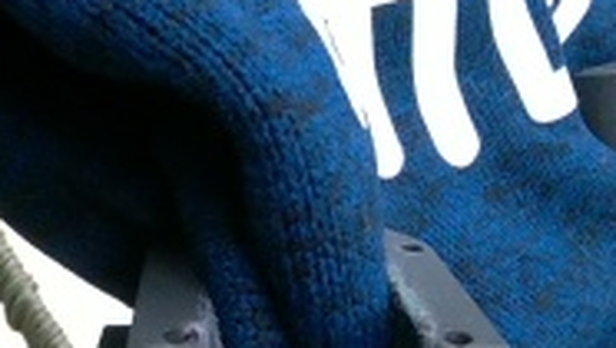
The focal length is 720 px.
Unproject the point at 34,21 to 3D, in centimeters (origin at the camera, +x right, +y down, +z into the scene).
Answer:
(-2.9, -1.6, 7.4)

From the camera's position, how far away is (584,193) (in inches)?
6.02

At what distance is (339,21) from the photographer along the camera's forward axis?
11.7cm

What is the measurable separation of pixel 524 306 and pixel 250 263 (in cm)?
6.2

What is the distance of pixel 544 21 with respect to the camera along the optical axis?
171mm

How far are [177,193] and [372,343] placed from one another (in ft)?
0.10

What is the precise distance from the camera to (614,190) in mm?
154

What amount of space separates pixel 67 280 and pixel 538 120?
0.25 m

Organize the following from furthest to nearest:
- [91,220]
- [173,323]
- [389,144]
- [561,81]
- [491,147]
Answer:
[561,81]
[491,147]
[389,144]
[91,220]
[173,323]

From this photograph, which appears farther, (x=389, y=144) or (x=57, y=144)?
(x=389, y=144)

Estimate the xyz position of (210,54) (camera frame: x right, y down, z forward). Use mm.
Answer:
(-10, -12, 75)

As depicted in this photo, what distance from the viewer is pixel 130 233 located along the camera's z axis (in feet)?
0.33

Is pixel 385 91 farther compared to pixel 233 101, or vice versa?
pixel 385 91

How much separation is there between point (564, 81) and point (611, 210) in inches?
1.39

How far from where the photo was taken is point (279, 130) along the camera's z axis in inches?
3.07

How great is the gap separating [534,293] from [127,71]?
0.09m

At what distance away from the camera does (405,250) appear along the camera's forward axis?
98 mm

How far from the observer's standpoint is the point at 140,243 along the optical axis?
0.10 meters

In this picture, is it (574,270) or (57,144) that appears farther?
(574,270)

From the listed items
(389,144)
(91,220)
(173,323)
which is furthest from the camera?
(389,144)

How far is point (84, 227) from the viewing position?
0.10 metres

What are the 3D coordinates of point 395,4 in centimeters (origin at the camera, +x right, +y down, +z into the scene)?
(1.4, -2.8, 12.8)
